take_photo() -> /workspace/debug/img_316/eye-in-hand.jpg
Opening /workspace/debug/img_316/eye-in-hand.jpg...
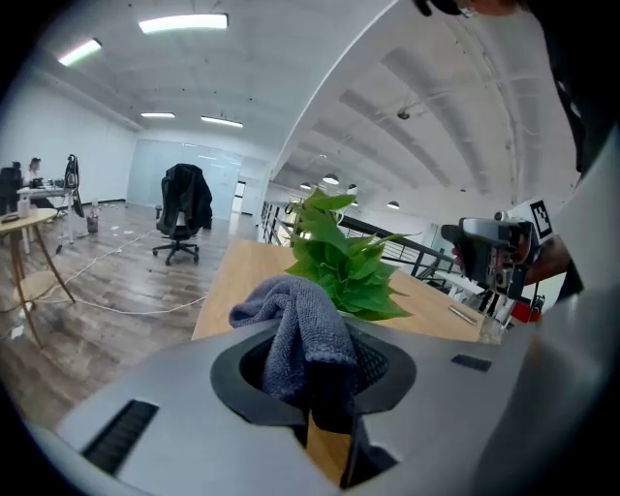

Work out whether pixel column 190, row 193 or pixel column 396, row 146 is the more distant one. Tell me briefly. Pixel column 396, row 146.
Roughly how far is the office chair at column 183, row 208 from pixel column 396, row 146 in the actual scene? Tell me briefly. Roughly 5.16m.
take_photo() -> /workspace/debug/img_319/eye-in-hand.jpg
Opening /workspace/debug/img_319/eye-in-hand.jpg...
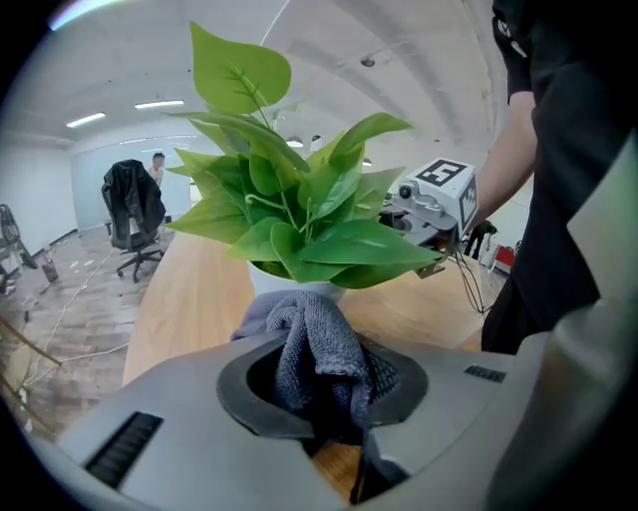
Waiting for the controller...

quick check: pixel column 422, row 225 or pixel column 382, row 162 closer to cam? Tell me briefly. Looks like pixel column 422, row 225.
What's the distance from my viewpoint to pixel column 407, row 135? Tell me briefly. 4.28m or so.
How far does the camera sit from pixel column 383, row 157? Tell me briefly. That's 5.40m.
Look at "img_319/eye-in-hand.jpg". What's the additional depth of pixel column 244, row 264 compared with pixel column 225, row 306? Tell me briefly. Roughly 0.11m farther from the camera.
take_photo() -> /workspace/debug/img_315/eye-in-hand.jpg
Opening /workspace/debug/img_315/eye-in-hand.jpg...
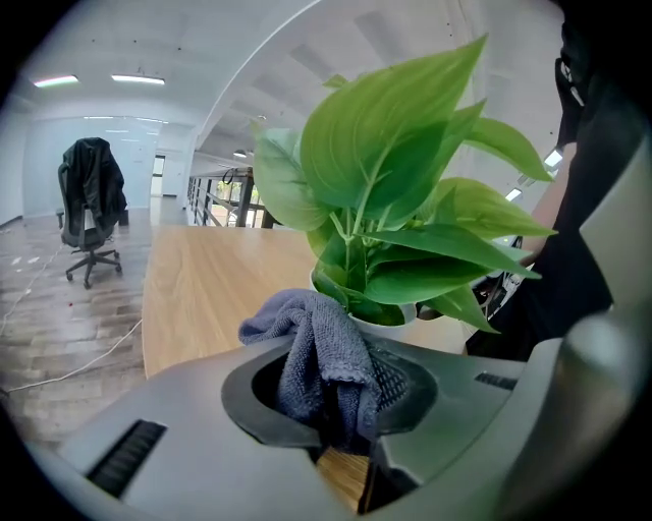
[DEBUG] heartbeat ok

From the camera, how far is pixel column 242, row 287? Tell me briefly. About 0.25m.
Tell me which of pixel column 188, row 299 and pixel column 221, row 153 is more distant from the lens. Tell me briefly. Pixel column 221, row 153 is further.
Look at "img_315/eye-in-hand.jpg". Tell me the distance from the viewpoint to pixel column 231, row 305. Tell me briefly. It's about 0.20m away.
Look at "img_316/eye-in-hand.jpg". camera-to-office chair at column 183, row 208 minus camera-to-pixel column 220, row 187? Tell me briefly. Something like -2.96m.
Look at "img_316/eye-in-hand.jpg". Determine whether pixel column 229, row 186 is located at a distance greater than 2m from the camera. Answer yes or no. Yes.
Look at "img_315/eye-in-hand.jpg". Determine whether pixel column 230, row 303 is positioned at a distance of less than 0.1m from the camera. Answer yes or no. No.
